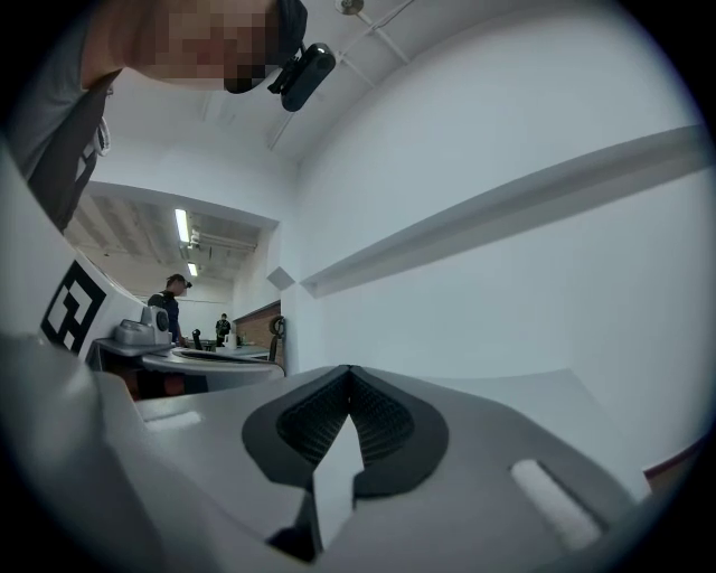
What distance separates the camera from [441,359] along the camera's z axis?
70.6 centimetres

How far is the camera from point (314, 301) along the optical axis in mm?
1458

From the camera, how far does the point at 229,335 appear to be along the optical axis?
7.290ft

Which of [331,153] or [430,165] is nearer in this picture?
[430,165]

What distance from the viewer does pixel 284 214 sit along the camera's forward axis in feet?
4.999

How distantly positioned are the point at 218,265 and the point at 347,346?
4.829 metres

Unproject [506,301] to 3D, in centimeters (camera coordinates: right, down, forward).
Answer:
(59.7, 7.3, 54.0)

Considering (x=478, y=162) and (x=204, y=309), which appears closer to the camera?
(x=478, y=162)

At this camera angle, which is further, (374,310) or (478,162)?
(374,310)

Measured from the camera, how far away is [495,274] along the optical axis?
578mm

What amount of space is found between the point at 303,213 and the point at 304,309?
0.885 m

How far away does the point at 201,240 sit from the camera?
236.0 cm

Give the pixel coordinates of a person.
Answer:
(168, 302)

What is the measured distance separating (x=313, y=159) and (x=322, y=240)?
1031mm

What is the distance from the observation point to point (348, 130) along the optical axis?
1.119m

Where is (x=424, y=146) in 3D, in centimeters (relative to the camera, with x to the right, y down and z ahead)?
(33.4, -67.4, 65.9)

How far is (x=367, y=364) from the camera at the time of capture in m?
1.009

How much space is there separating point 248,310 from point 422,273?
3.277 meters
